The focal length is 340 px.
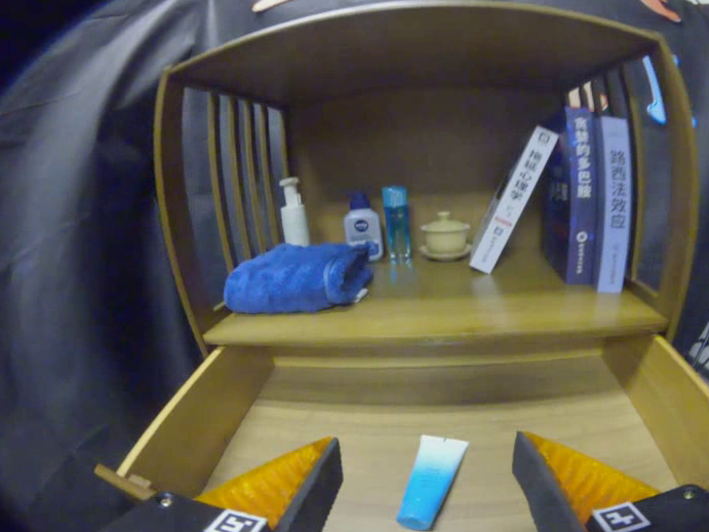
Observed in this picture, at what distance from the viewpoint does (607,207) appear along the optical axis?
0.30m

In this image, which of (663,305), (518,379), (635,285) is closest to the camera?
(663,305)

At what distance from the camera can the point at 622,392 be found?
28.7 cm

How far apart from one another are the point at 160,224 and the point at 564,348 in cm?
86.1

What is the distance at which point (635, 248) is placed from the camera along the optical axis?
30.2cm

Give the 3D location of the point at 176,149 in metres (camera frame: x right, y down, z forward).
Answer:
(-0.214, -0.161, 0.331)

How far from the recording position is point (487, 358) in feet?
1.37

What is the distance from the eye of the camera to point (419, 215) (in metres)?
0.61

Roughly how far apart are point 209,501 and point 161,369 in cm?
74.9

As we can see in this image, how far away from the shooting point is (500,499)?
20.6cm

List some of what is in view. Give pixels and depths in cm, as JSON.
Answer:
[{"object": "open wooden drawer", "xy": [195, 424], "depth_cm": 29.1}, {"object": "blue towel", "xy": [298, 278], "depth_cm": 37.8}]

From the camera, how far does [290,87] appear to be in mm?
487

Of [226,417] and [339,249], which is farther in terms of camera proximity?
[339,249]

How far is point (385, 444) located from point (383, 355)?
16.2cm

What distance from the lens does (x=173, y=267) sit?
1.107ft

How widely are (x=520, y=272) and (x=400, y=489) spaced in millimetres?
364

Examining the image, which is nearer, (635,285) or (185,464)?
(185,464)

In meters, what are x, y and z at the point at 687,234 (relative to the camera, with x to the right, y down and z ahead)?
(0.304, -0.053, 0.199)
